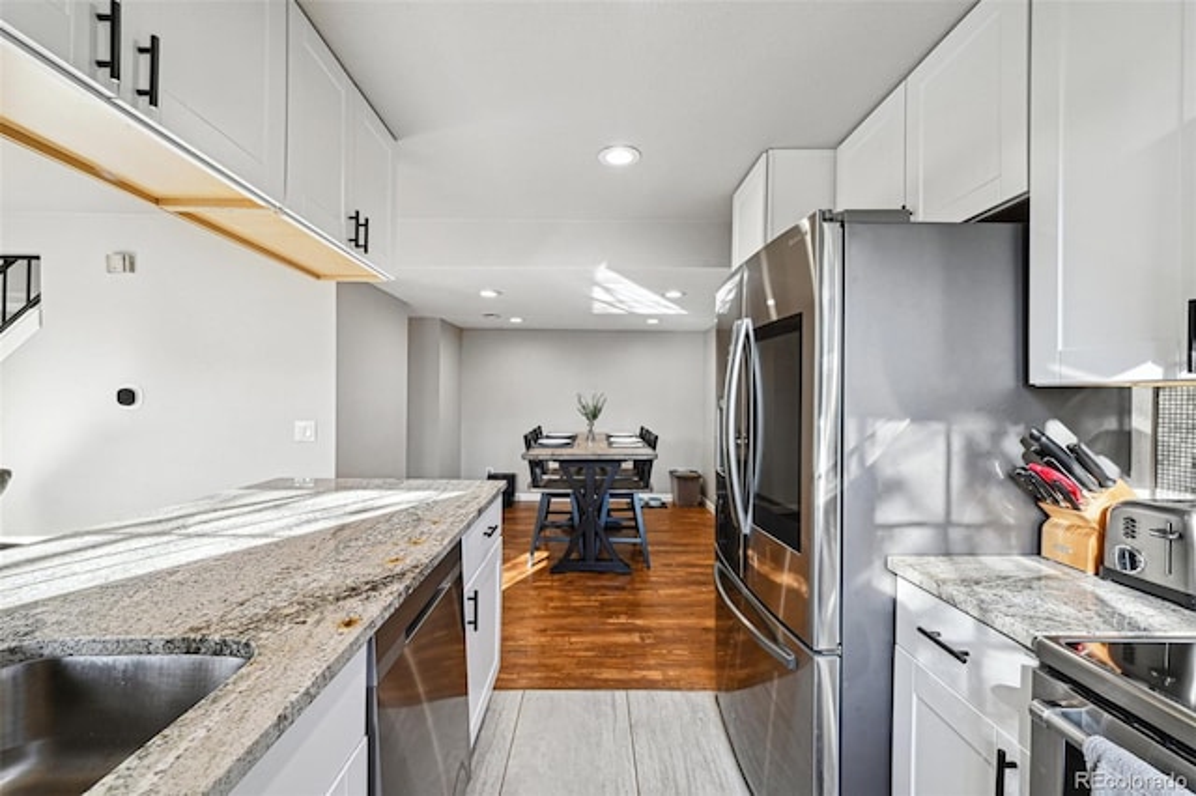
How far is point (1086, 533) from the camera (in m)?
1.35
